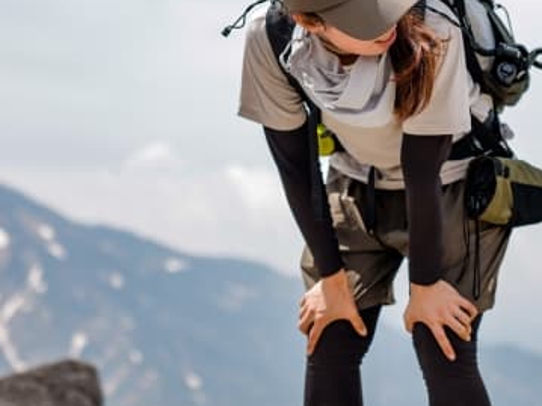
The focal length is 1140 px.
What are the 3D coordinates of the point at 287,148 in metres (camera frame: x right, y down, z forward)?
(0.07, -0.21, 4.47)

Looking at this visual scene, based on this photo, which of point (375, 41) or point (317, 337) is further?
point (317, 337)

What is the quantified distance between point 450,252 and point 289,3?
48.0 inches

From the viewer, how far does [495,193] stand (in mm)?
4394

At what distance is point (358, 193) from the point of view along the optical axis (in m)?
4.64

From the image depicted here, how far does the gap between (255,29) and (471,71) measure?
2.76 ft

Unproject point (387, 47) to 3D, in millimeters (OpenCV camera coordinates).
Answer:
(404, -541, 3959)

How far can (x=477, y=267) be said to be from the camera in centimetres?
447

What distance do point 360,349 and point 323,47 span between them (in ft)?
4.28

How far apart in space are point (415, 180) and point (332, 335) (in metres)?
0.80

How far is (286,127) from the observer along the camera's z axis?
4416 mm

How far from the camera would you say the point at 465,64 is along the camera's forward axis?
14.0 ft

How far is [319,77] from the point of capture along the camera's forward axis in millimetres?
4067

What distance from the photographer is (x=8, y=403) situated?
38.0 ft

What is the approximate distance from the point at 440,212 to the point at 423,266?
8.6 inches

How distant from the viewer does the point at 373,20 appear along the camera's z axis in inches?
150

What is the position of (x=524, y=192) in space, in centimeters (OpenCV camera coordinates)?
(101, -4, 452)

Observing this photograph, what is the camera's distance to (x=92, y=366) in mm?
12258

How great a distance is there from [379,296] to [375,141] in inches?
27.7

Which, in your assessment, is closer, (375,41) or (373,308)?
(375,41)
